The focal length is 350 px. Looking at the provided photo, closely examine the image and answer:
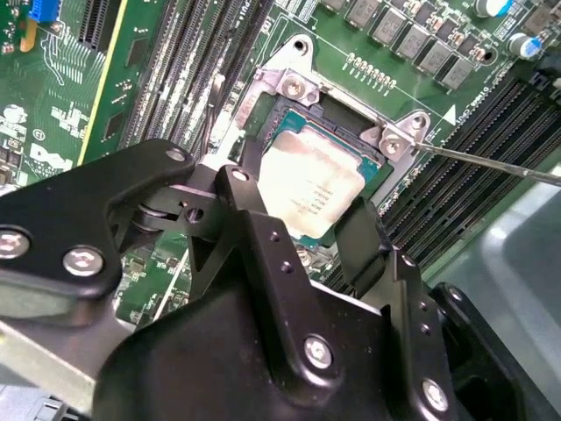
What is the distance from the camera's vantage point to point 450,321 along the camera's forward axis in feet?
0.362

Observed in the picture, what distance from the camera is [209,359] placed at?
0.060 m

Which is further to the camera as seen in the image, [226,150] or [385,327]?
[226,150]

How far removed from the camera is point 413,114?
14.0 cm

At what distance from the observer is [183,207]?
0.352 ft

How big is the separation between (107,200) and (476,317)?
0.114 meters

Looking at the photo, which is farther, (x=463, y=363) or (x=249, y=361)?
(x=463, y=363)

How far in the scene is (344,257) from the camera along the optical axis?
0.468ft

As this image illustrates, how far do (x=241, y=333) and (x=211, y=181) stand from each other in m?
0.062

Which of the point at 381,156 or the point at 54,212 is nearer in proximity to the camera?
the point at 54,212

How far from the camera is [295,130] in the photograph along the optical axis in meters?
0.140

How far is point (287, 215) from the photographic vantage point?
15.4 centimetres

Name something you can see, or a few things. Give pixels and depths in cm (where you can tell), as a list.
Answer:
- thin wire lever [491,163]
- cpu [311,184]: 14.8 cm

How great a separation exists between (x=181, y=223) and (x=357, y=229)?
0.233 ft

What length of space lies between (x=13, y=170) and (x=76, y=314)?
14.3 centimetres

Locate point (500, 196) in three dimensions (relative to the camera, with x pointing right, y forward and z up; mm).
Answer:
(100, 156, 5)

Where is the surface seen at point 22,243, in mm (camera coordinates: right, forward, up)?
(-45, 60, -6)

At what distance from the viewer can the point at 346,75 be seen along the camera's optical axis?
0.134 meters
